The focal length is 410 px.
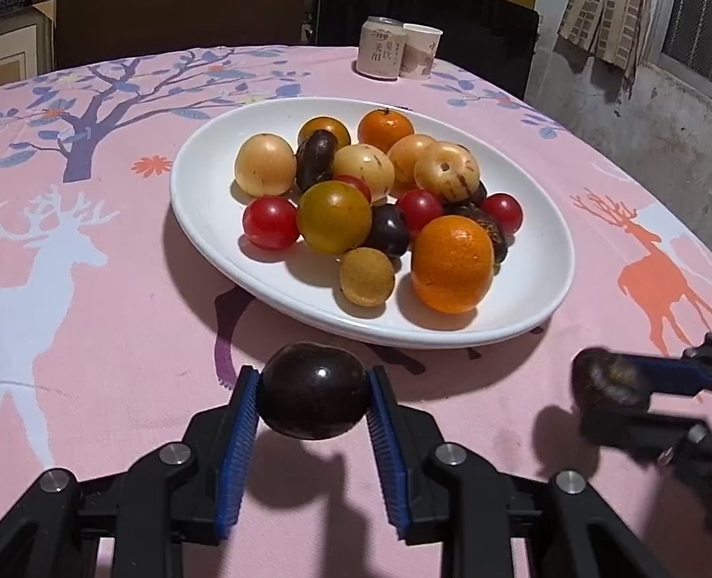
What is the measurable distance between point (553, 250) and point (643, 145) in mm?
1484

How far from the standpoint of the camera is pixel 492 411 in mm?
177

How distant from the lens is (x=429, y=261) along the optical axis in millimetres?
182

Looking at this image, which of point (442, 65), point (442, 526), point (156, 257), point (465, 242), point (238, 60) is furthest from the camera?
point (442, 65)

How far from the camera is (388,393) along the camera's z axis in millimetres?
105

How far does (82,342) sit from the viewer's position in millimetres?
155

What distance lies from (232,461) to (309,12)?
1464 millimetres

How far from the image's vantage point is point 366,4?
3.633ft

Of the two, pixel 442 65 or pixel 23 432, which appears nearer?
pixel 23 432

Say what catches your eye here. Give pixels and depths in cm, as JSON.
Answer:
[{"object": "smooth dark plum", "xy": [314, 390], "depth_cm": 10.7}, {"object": "white plate", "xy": [547, 307], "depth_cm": 18.4}]

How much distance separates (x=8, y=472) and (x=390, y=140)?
1.021 ft

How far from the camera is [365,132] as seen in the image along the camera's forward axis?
29.6 centimetres

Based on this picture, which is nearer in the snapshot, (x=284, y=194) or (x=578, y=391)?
(x=578, y=391)

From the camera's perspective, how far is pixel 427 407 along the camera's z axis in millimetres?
173

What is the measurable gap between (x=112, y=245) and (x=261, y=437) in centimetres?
14.5

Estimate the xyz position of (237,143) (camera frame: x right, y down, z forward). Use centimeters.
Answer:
(-8.4, -10.5, 26.9)

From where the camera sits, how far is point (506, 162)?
11.99 inches

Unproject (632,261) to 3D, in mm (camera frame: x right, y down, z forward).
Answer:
(254, -23, 305)
